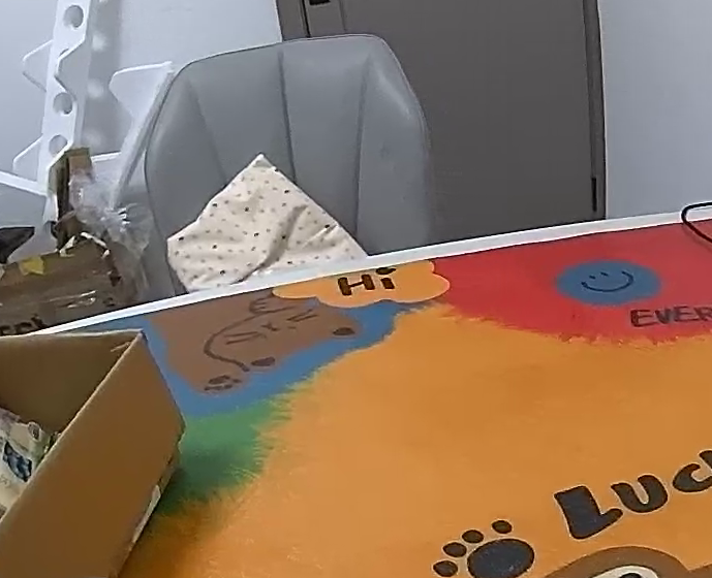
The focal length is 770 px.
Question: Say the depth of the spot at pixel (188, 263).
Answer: 122.8cm

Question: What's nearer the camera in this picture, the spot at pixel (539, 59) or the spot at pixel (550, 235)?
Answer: The spot at pixel (550, 235)

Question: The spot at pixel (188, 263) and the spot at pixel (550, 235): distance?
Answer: 64.7cm

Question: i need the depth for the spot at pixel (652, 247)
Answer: 72.2cm

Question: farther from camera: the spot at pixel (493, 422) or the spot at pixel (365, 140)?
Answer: The spot at pixel (365, 140)

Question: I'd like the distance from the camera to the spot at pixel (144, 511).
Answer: 43.4cm

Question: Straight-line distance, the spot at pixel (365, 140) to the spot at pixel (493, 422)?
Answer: 83.3cm

